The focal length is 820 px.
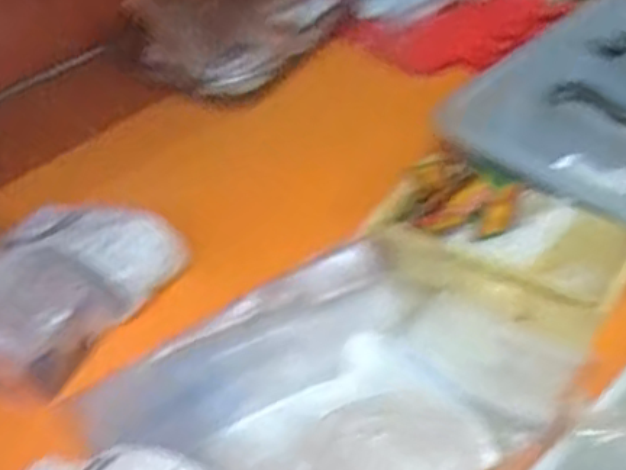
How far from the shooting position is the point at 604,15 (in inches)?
35.72

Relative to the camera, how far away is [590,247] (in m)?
0.683

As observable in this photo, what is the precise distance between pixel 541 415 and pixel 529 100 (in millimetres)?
389

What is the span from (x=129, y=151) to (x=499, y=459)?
0.612 metres

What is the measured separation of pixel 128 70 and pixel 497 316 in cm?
53.2

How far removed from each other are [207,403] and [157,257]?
0.158m

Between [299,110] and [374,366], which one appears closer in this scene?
[374,366]

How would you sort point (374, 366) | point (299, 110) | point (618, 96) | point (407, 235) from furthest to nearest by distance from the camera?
point (299, 110) > point (618, 96) > point (407, 235) > point (374, 366)

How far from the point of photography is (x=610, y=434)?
564mm

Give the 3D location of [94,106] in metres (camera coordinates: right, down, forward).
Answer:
(-0.237, -0.138, 1.005)

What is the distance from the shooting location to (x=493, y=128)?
35.09 inches

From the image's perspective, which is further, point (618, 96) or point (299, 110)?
point (299, 110)

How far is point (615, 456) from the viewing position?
55.3 centimetres

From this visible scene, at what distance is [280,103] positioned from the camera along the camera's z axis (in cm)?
105.8

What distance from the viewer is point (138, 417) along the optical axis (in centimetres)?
71.0

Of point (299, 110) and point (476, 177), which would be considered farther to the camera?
point (299, 110)

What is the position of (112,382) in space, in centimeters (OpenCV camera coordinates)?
(-17.4, 13.2, 75.9)

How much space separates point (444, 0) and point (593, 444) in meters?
0.642

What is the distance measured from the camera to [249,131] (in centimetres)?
106.5

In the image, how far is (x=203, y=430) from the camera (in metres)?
0.676

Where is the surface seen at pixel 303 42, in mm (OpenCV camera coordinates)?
(-6, -223, 1028)

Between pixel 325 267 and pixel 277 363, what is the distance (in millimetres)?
122

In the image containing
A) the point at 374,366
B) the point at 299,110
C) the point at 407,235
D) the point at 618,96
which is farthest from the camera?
the point at 299,110
